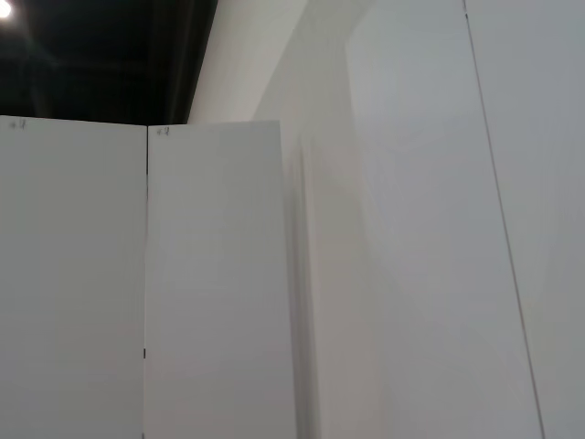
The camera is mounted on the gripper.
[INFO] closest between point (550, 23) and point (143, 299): point (550, 23)
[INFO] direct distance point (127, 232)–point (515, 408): 1.10m
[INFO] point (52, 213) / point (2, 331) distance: 0.31m
